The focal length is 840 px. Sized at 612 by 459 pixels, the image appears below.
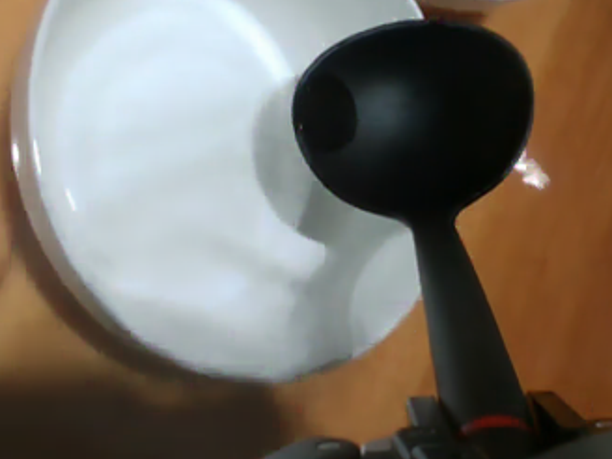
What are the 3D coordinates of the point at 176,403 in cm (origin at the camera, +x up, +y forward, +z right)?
(-7.7, 37.7, -5.7)

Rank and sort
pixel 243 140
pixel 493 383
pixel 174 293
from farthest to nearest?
pixel 243 140, pixel 174 293, pixel 493 383

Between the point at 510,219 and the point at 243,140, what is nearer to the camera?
the point at 243,140

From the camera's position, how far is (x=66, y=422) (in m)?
0.35

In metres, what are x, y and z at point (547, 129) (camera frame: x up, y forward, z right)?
(0.062, 0.521, 0.151)

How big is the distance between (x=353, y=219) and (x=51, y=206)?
16.0 cm

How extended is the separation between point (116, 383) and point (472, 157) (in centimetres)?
18.5

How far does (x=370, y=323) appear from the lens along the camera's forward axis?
341 mm

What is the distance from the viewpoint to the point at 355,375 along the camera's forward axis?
42.9cm

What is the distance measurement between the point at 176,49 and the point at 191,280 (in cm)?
10.2

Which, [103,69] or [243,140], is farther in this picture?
[243,140]

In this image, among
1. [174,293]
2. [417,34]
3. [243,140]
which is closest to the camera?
[417,34]

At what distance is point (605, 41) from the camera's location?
558mm

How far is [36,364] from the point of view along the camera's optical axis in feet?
1.14

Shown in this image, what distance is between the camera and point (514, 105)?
27.0 centimetres

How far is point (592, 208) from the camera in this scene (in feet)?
1.76

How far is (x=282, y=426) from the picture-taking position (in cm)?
40.5

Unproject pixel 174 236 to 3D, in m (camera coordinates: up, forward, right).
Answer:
(-0.003, 0.370, -0.057)

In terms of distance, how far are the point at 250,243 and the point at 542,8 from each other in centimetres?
26.4

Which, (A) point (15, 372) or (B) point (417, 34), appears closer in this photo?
(B) point (417, 34)

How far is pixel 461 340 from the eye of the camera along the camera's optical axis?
0.617ft

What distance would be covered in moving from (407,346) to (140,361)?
149 millimetres
